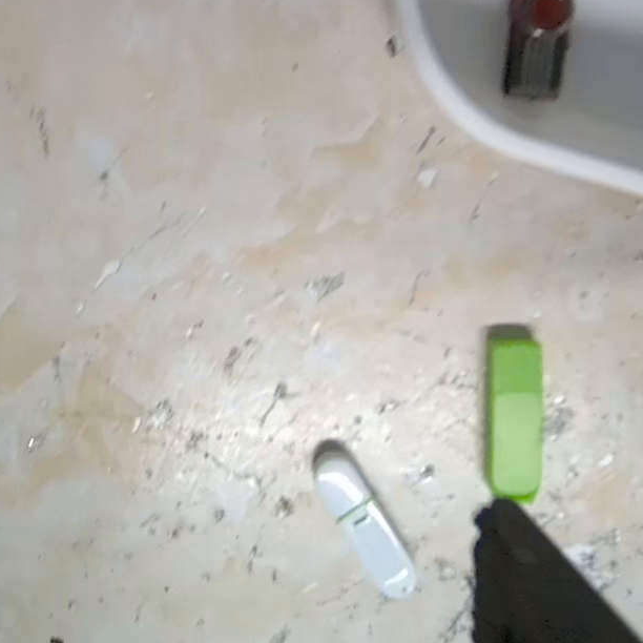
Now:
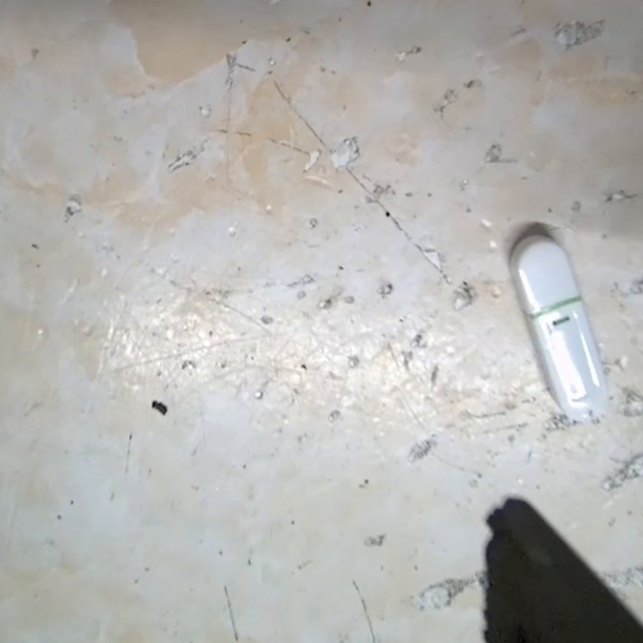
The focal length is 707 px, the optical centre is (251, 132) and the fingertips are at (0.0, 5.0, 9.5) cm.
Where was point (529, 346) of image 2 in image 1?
[346, 540]
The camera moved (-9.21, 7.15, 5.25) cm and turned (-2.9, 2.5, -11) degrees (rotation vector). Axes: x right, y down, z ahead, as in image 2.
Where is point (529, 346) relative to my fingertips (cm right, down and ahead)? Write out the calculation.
Same point in image 1: (346, 540)
Lens distortion: small
Without the rotation = (346, 540) rotated by (2.9, -2.5, 11) degrees = (239, 500)
Shift in x = 239 - 529 = -290 px
Pixels from centre = 239 - 251 = -12 px
Depth = (focal length * move right - pixels from centre * move ahead) / shift = (707 * (-9.21) - (-12) * 5.25) / (-290) = (-6511.47 - (-63)) / (-290) = -6448.47 / (-290) = 22.2 cm
Right of the camera: about 8.8 cm
Down from the camera: about 6.3 cm
Offset = (right, down, depth) - fingertips = (8.8, 6.3, 22.2) - (0.0, 5.0, 9.5) = (8.8, 1.3, 12.7) cm
If I closed now, would that point be between the fingertips? no
